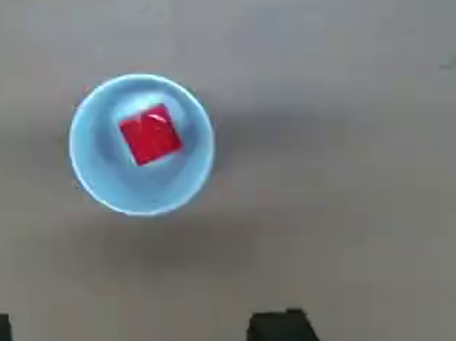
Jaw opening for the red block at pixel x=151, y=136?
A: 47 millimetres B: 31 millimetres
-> B
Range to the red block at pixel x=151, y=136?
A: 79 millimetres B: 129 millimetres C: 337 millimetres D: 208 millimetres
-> C
